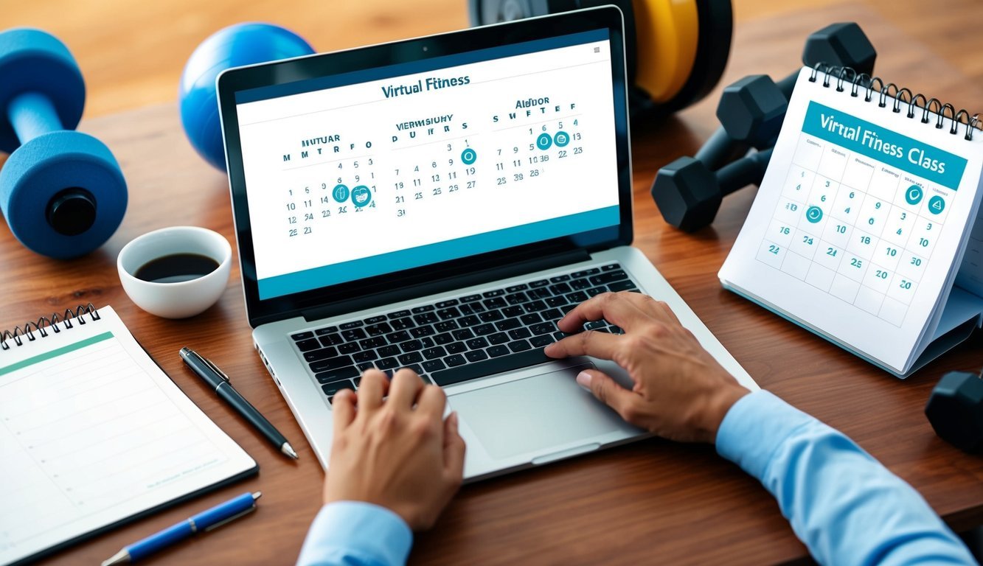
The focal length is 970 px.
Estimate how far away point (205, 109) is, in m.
1.245
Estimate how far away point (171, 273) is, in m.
1.091
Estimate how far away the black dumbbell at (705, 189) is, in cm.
123.0
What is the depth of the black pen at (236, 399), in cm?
97.8
